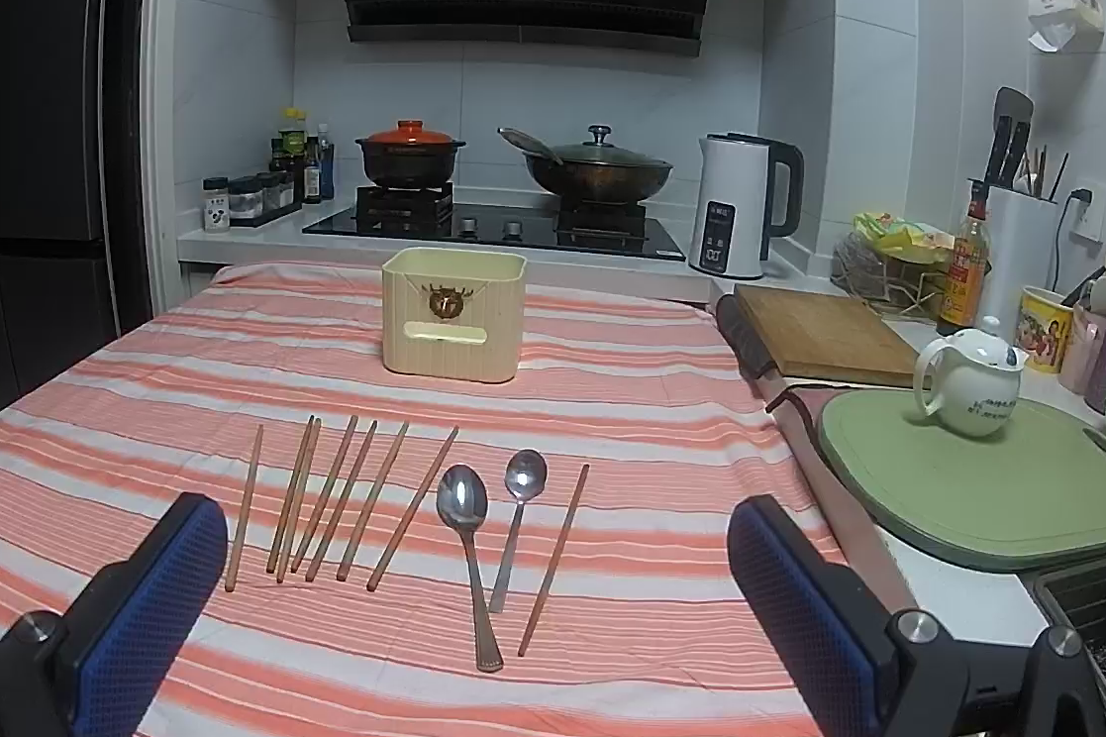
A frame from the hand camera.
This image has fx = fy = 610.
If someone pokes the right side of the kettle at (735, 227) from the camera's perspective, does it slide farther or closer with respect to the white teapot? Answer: farther
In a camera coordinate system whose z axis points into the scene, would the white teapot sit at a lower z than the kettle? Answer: yes
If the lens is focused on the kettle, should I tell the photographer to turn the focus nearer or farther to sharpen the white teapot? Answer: nearer
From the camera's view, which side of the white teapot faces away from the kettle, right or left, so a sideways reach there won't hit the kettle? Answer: right
